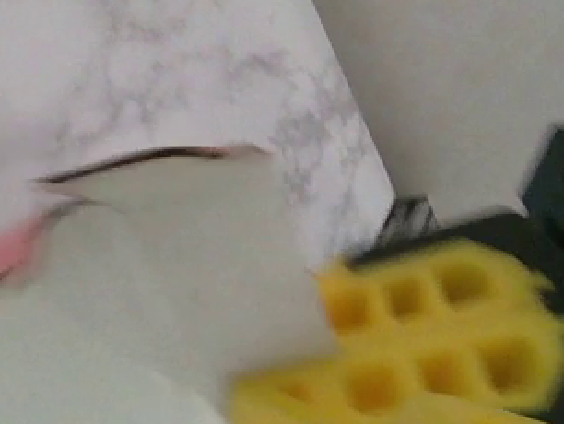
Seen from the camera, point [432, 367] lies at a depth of 14.2 cm.
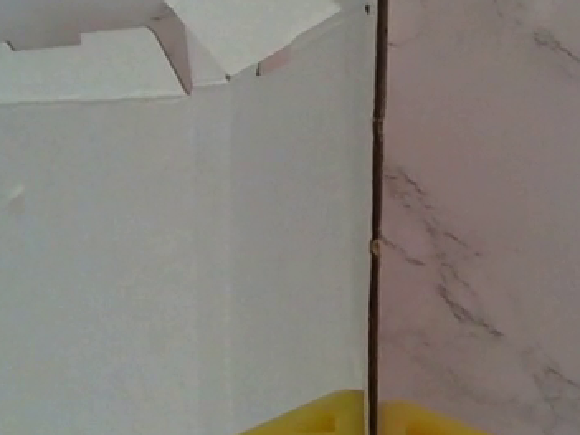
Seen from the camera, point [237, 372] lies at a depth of 26.7 cm.
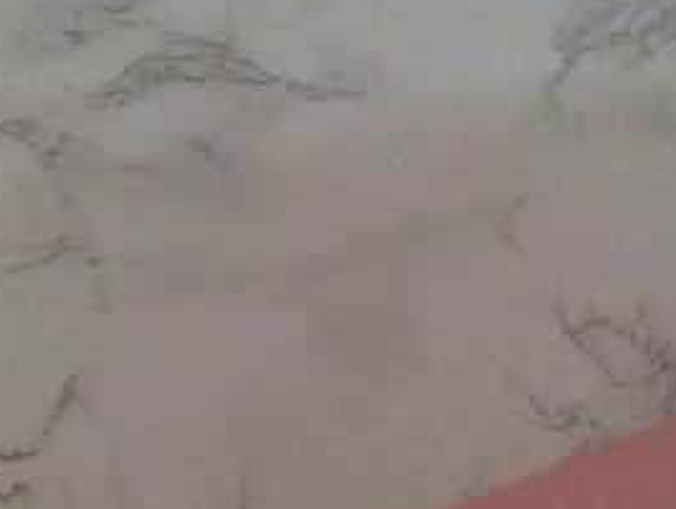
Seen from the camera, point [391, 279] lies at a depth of 23.9 cm.
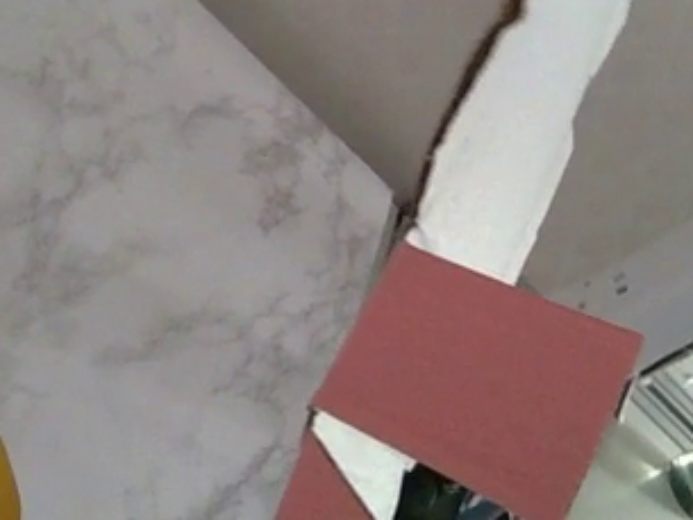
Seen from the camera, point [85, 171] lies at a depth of 57.2 cm.
